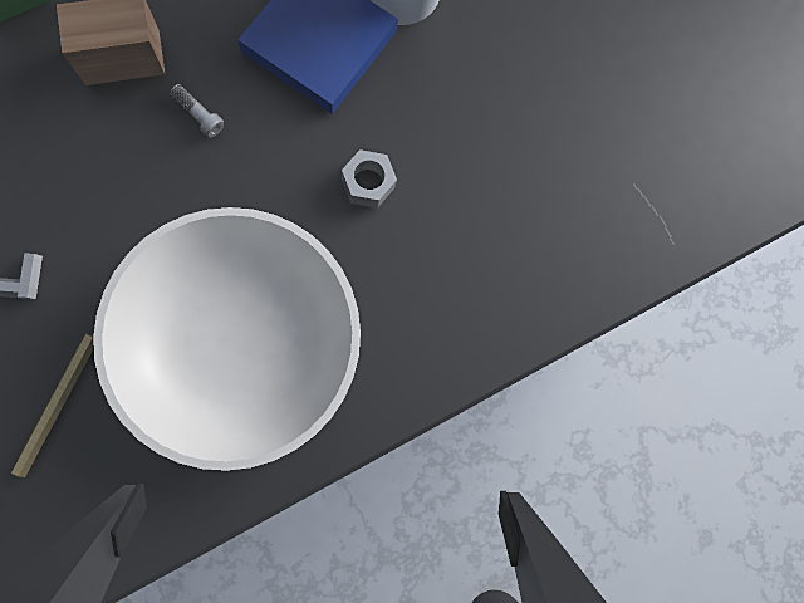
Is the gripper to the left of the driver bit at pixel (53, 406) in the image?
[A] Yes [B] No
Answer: B
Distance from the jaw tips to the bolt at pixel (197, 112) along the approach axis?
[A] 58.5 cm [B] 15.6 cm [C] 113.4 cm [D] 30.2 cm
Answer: B
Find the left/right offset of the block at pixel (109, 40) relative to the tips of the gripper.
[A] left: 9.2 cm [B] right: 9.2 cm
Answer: A
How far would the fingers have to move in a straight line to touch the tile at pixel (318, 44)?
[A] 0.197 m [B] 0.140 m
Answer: A
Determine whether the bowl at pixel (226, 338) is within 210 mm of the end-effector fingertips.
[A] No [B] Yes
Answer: B
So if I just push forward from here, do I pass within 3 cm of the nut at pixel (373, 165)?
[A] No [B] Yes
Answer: A
